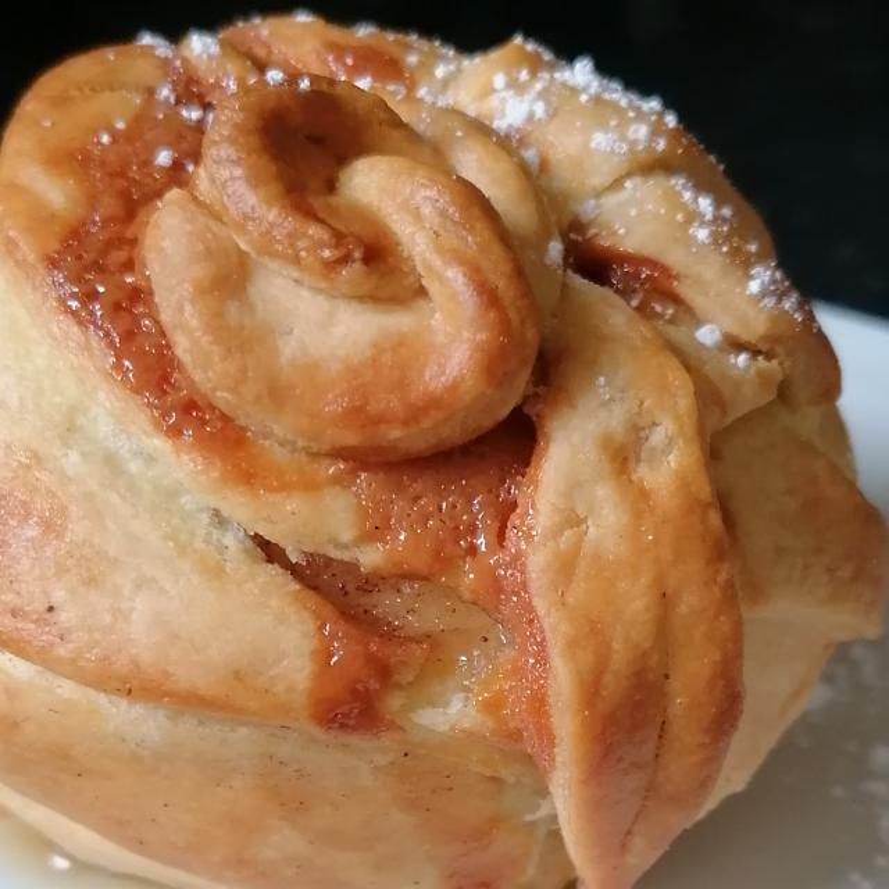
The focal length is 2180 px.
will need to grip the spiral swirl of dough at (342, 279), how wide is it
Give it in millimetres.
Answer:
about 39 millimetres
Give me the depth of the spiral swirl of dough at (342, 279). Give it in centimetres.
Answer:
about 21.2 centimetres
